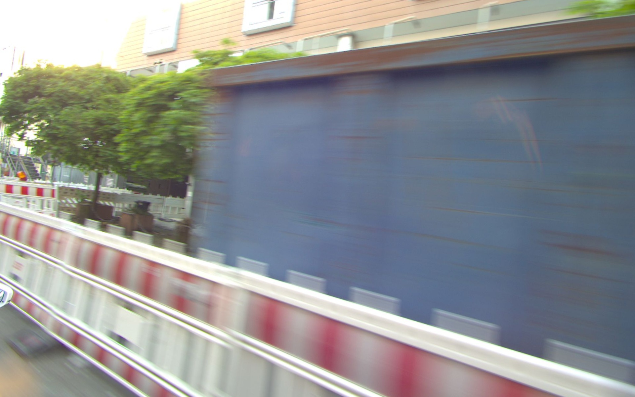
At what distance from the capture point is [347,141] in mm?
1734

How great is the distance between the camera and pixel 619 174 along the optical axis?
1.16 m

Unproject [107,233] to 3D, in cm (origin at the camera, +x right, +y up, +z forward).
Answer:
(-618, -72, 954)

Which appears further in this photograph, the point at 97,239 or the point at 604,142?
the point at 97,239

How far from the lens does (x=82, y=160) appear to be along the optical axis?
11051 millimetres

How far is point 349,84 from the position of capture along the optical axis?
1464 millimetres

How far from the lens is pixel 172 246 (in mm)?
8796

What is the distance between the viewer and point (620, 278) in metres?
1.19

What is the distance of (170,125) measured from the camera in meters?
5.45

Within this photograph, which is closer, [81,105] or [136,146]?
[136,146]

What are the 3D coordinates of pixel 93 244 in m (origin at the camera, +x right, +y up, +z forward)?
(-5.25, -0.84, 7.59)

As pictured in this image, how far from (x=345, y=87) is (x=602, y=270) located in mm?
1205

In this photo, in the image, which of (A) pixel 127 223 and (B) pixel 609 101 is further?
(A) pixel 127 223

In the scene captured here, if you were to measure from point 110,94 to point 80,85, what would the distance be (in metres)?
0.86

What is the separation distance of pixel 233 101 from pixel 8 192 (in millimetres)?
11641

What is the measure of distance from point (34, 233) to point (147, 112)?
3136 mm

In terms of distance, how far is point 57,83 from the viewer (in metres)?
9.59

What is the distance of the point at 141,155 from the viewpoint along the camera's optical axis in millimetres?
7033

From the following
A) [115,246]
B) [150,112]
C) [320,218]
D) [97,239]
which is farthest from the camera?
[97,239]

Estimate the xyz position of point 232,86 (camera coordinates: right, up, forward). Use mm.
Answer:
(-544, 731, 2058)

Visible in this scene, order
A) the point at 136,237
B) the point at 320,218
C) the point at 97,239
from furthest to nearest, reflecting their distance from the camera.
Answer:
the point at 136,237 → the point at 97,239 → the point at 320,218

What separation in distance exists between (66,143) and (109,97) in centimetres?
174

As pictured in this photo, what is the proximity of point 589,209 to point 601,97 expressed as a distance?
362mm
